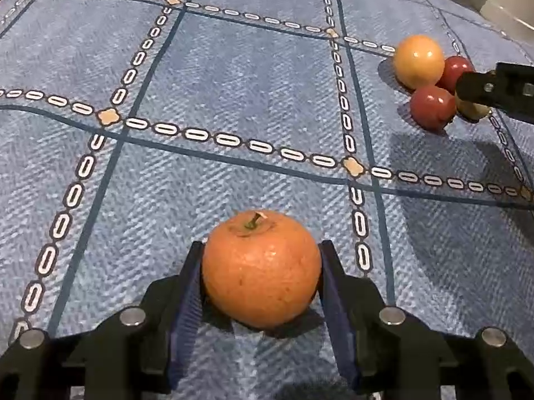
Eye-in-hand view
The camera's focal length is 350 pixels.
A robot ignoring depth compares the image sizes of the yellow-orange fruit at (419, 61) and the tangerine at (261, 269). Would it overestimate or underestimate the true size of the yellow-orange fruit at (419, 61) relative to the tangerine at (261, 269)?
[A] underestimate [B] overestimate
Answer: A
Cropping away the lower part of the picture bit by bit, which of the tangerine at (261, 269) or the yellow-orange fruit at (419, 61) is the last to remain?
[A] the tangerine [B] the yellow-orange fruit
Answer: B
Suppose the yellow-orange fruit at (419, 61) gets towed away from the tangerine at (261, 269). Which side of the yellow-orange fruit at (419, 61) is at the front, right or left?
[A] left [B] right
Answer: B
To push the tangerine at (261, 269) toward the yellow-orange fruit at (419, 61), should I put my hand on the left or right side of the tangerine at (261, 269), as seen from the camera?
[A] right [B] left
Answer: B
